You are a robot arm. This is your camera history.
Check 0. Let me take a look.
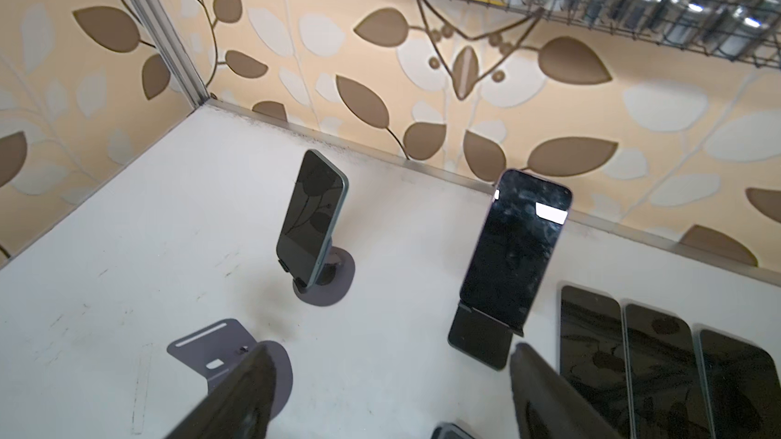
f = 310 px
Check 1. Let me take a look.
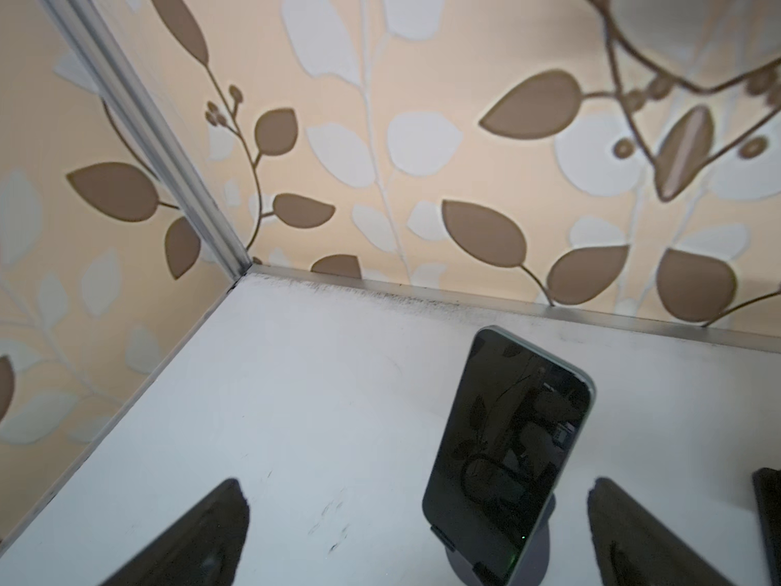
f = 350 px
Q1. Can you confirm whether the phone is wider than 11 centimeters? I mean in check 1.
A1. no

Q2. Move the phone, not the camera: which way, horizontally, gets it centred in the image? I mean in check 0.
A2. left

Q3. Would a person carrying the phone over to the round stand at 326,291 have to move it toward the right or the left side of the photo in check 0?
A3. left

